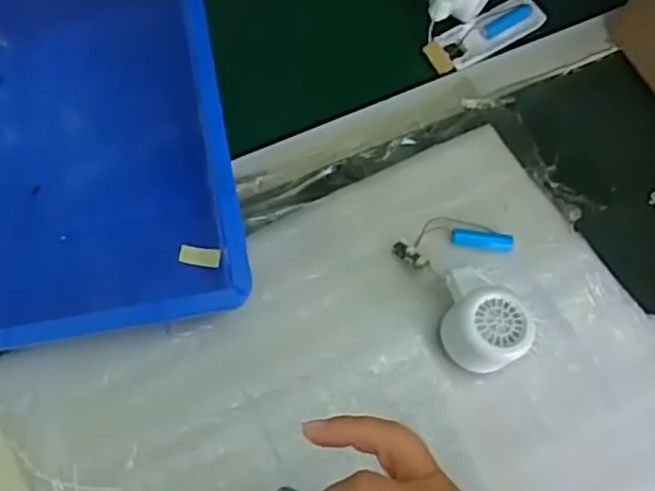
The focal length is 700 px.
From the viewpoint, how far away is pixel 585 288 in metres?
0.600

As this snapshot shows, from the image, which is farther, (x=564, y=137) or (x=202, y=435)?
(x=564, y=137)

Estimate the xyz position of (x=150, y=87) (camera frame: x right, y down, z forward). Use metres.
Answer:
(-0.166, -0.148, 0.634)

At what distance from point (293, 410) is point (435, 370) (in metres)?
0.117

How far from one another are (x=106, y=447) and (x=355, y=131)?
0.345m

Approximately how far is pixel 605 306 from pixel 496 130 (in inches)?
6.89

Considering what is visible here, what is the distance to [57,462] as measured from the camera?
513mm

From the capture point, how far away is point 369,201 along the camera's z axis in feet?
1.985

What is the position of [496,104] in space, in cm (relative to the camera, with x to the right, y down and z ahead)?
(14.9, -12.7, 65.6)

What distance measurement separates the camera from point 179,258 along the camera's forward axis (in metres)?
0.575

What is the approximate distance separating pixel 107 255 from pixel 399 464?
357mm

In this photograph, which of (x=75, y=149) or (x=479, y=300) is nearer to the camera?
(x=479, y=300)

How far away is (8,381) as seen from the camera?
0.525 meters

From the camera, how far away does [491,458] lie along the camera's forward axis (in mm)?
566

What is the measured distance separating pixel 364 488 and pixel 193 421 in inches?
11.30

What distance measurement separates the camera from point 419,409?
560 millimetres

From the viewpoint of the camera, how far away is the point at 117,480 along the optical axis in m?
0.519

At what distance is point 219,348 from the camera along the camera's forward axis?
1.829 feet

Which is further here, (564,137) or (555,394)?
(564,137)

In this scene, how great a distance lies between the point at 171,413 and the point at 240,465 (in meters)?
0.067

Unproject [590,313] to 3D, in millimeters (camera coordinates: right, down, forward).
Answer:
(206, 55, 592)
